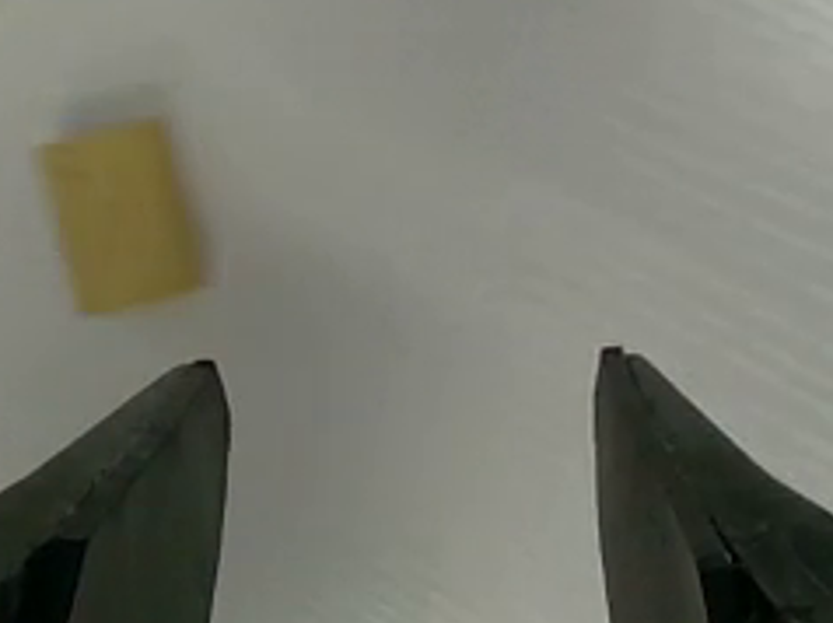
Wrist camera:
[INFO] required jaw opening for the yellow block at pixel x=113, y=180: 0.9 inches.
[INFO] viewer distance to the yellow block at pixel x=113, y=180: 9.6 inches.
